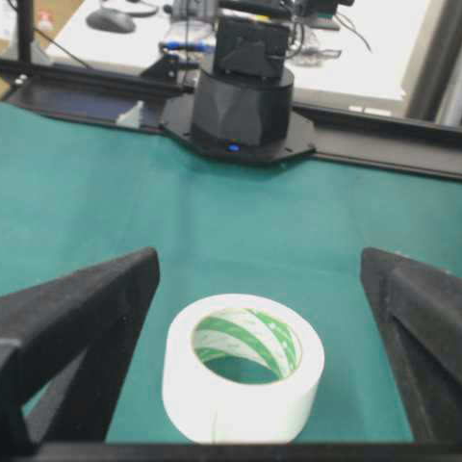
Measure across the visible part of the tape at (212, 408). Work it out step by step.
True size ≈ 10.6 cm
Edge pixels: (165, 369), (322, 369)
Apparent size = 322 - 165 = 157 px
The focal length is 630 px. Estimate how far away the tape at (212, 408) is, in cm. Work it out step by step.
Distance = focal length · true size / apparent size = 630 · 10.6 / 157 = 42.5 cm
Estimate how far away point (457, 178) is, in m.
0.851
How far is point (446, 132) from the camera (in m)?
0.986
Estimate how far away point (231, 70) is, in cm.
80.0
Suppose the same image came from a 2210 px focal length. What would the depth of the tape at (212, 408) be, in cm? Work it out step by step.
Distance = focal length · true size / apparent size = 2210 · 10.6 / 157 = 149.2 cm
